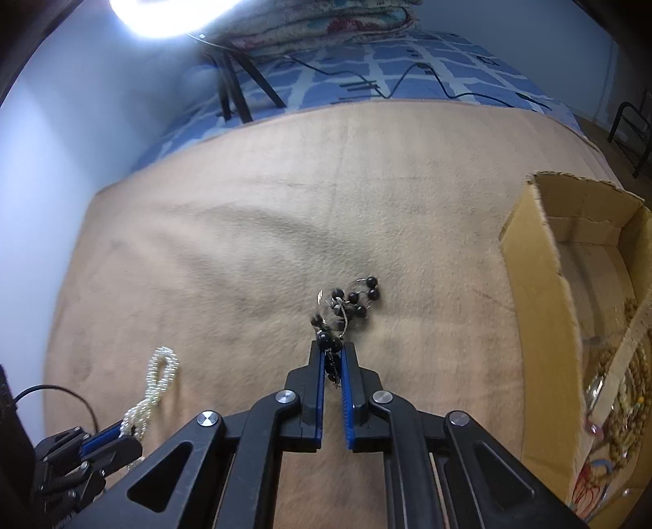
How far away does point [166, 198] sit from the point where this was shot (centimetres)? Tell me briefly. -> The camera is separated from point [166, 198] by 26.8 centimetres.
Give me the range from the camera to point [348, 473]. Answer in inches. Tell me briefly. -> In camera coordinates, point [348, 473] has a depth of 4.4 inches.
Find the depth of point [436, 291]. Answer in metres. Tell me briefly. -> Point [436, 291] is at a depth of 0.148 metres.
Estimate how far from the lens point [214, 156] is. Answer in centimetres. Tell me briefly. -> Seen from the camera, point [214, 156] lies at a depth of 27.8 centimetres.
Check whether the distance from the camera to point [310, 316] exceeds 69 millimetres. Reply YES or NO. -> YES
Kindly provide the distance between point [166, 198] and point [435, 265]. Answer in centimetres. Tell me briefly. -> The actual distance between point [166, 198] and point [435, 265] is close to 32.3 centimetres.
